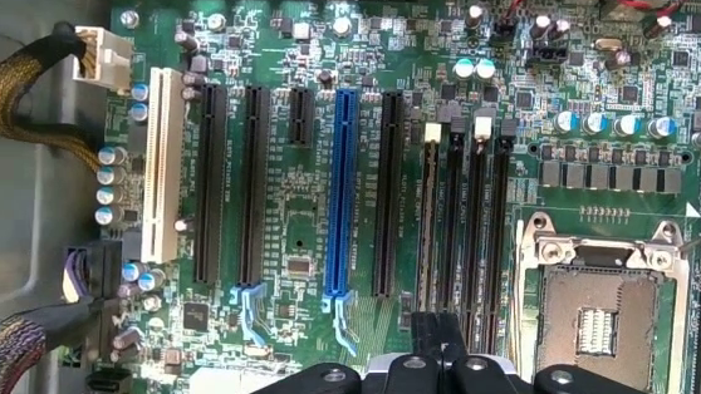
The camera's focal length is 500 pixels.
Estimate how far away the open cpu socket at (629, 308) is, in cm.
22.0
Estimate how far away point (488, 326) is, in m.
0.22
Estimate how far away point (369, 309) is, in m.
0.23
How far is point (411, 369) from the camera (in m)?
0.11
